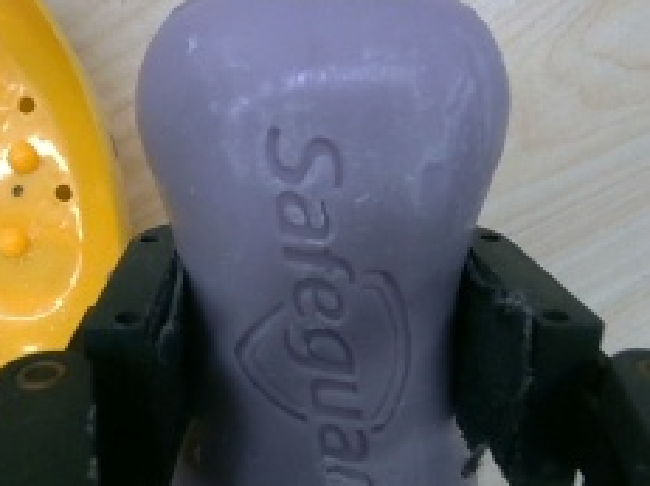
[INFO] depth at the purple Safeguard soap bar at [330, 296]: 0.076 m
